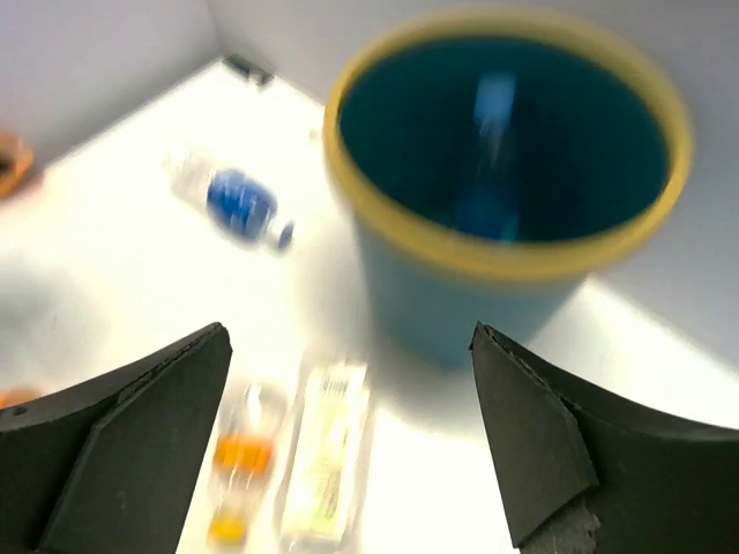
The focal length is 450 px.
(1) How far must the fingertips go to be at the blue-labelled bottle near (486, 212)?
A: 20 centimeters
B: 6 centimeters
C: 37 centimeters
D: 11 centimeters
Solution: C
